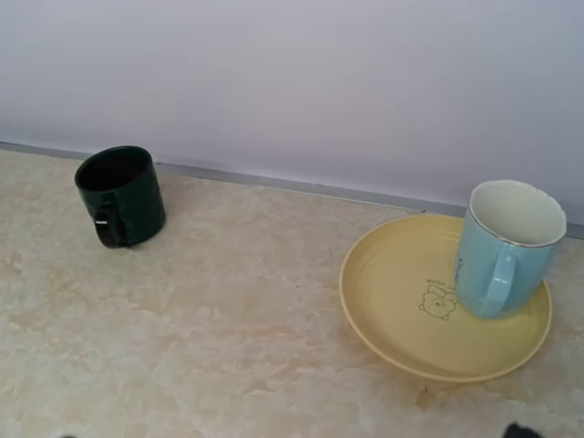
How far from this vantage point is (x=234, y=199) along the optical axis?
1.889 feet

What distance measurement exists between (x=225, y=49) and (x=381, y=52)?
181 mm

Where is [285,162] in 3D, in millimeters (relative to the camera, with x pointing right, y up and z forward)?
(-3, 73, 602)

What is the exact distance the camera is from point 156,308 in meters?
0.451

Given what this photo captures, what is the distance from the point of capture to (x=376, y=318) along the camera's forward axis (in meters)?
0.418

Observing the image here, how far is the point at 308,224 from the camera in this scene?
53.3 centimetres

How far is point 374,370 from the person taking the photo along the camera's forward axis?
38.7 centimetres

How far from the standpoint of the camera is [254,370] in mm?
395

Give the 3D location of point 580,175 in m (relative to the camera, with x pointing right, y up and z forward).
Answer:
(0.334, 0.050, 0.477)

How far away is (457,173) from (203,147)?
33.3 centimetres

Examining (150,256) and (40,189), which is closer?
(150,256)

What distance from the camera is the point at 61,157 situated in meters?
0.691

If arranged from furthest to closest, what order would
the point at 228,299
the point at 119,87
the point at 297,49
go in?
1. the point at 119,87
2. the point at 297,49
3. the point at 228,299

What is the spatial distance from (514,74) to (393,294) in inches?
10.04

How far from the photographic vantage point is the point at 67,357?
41.0 cm

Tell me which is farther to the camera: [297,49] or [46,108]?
[46,108]

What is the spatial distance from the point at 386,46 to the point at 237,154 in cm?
24.9

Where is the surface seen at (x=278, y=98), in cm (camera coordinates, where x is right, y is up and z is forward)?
(-1.0, 14.4, 54.4)

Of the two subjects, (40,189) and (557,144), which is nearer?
(557,144)

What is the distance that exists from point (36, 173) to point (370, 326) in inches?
21.31

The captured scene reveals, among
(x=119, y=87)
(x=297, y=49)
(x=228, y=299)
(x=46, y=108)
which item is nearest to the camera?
(x=228, y=299)

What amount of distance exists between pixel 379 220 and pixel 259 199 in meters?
0.148

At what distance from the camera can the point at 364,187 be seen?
587 millimetres
